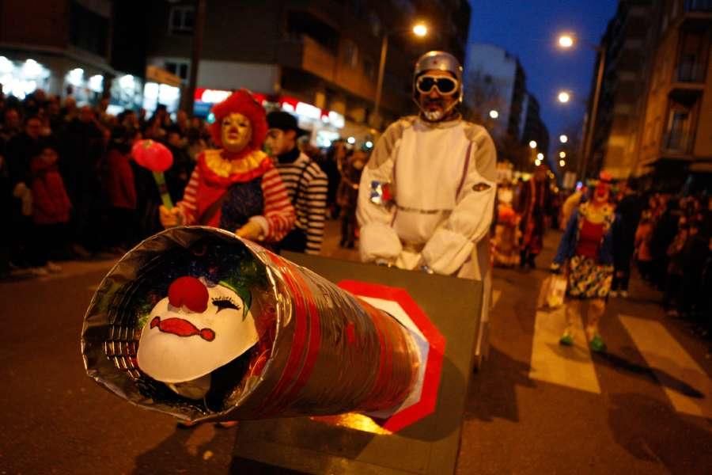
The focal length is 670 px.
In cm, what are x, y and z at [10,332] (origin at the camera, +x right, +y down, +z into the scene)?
(-279, 76, 539)

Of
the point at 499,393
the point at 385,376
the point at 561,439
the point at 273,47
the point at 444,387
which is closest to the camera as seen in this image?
the point at 385,376

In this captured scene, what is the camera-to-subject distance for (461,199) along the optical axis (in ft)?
11.9

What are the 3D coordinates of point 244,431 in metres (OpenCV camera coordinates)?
(-0.47, 0.82, 2.82)

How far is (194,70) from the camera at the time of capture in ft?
42.7

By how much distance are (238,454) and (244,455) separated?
3 cm

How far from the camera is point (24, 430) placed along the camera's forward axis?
3.62m

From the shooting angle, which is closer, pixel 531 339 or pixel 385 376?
pixel 385 376

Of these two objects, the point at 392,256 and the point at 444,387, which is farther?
the point at 392,256

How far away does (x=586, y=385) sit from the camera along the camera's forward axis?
580 cm

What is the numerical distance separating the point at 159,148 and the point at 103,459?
5.49ft

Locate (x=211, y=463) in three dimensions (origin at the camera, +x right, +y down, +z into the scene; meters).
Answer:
(-0.75, 1.18, 3.49)

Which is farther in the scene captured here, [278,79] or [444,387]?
[278,79]

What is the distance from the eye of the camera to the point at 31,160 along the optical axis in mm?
7664

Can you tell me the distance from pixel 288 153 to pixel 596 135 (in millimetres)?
79942

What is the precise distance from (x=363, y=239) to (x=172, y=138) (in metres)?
7.28

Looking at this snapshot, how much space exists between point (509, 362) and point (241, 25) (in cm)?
2774

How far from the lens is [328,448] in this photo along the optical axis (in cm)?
275

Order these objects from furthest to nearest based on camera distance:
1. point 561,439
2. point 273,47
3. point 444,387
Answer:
point 273,47, point 561,439, point 444,387

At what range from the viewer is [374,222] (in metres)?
3.81

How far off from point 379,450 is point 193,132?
31.5ft

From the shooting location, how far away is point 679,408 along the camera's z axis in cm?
553

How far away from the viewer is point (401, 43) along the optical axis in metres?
50.8
